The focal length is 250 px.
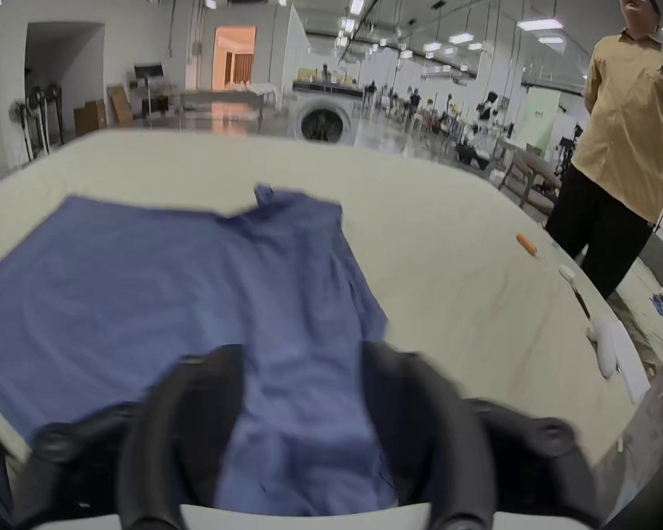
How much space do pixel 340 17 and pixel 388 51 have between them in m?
1.806

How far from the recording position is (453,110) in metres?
6.561

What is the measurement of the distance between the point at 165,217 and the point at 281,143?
2.010 feet

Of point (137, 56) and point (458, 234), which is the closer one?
point (458, 234)

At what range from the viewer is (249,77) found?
5034 millimetres

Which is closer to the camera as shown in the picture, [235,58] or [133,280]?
[133,280]

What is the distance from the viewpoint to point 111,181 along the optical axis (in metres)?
0.437

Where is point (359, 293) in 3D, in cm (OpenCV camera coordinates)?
(3.4, 3.6, 31.1)

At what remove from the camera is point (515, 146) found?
3.478 m

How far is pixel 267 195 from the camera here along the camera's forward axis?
1.302ft

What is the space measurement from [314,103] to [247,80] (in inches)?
208.47

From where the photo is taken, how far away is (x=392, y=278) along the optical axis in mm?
370

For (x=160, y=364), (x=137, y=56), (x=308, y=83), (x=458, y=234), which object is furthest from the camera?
(x=137, y=56)

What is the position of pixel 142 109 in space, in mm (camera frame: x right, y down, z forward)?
(-4160, -3378, 3772)

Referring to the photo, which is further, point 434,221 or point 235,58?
point 235,58

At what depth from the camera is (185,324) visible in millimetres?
241

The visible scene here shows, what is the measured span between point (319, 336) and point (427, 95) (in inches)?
340.16

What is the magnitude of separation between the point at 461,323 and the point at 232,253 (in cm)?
33.4

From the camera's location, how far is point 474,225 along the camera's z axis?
0.573m

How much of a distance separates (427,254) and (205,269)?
36.3 cm

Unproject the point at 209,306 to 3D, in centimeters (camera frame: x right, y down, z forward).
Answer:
(-13.8, 5.0, 26.4)

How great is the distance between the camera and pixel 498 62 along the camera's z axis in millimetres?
4063

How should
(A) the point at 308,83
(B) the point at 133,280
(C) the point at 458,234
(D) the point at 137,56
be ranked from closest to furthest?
(B) the point at 133,280
(C) the point at 458,234
(A) the point at 308,83
(D) the point at 137,56
